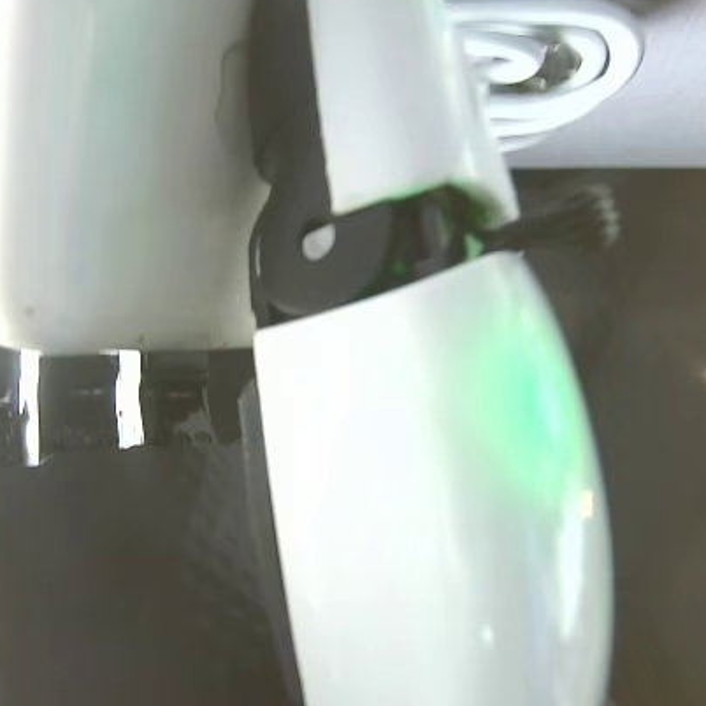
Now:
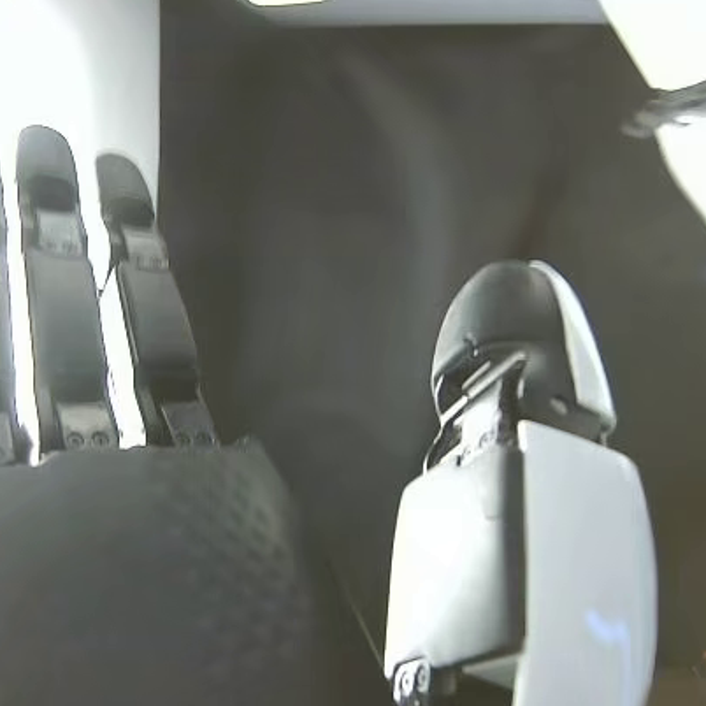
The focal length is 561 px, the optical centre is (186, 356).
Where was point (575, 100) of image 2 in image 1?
[608, 248]
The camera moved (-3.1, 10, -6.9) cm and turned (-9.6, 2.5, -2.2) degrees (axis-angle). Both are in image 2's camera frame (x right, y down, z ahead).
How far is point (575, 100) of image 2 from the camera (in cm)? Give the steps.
In image 1: (608, 248)
Lens distortion: too large to triangulate
Estimated depth ≈ 57.5 cm
